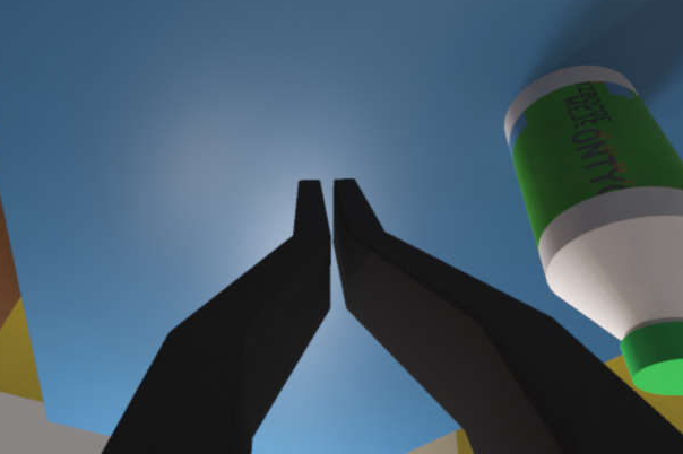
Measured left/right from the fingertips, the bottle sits 0.114m right.
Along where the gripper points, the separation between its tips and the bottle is 0.036m.
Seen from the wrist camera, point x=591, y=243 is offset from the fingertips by 0.106m right.
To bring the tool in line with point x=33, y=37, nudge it left.
